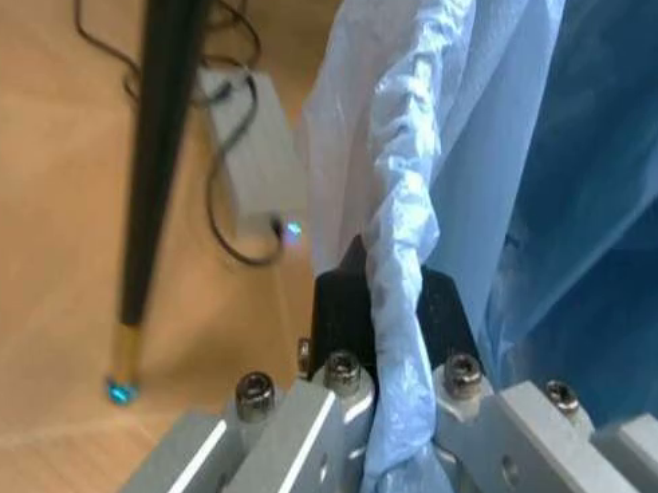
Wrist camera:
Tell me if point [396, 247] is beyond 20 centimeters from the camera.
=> no
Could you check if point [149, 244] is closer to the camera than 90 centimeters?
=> yes
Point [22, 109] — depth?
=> Estimated at 63.2 centimeters.
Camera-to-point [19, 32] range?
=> Close to 70.3 centimeters.
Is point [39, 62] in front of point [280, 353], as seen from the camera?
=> no
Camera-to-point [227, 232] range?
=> About 64.3 centimeters.
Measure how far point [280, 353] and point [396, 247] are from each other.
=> approx 49.0 centimeters
